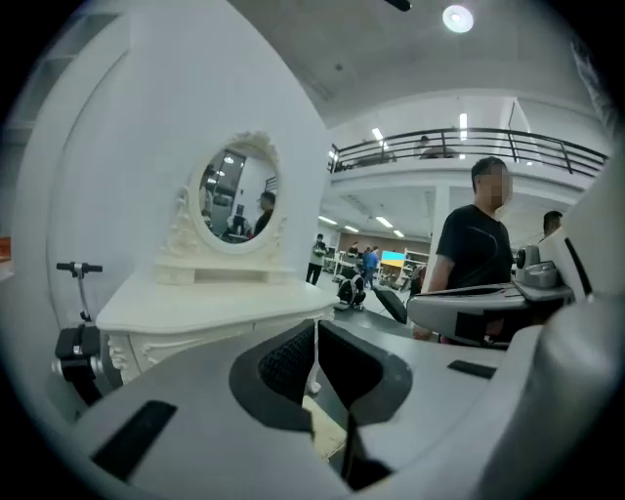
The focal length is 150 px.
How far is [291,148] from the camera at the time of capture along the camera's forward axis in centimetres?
64.1

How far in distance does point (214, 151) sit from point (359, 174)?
318.6 cm

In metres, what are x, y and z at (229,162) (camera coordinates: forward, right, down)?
(0.472, -0.322, -0.328)

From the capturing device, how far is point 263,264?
24.86 inches

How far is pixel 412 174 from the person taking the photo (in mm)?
2216

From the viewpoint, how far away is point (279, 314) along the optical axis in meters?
0.510

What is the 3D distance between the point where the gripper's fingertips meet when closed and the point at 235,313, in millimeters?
439

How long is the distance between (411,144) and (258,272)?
3.761 meters

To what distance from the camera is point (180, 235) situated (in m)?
0.399

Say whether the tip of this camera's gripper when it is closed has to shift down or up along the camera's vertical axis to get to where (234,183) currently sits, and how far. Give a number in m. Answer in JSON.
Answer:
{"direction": "up", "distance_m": 0.307}

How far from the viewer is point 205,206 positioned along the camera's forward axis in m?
0.441

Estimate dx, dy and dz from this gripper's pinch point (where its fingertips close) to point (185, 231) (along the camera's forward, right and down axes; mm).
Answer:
(298, -450, -109)

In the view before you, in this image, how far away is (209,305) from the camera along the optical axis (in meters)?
0.403

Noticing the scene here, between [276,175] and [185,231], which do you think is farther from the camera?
[276,175]

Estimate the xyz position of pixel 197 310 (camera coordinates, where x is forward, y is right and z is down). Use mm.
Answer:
(363, -357, 190)

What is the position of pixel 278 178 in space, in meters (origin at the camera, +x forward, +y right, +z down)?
(0.641, -0.166, -0.328)

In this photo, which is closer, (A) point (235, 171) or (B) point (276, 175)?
(A) point (235, 171)

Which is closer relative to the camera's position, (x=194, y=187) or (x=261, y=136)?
(x=194, y=187)

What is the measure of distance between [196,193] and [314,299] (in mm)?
653

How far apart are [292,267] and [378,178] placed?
288.0 cm

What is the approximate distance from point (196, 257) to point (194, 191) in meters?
0.230

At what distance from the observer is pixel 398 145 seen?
8.586 ft

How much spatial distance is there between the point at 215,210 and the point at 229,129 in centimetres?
32.1

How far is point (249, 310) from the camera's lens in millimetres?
465
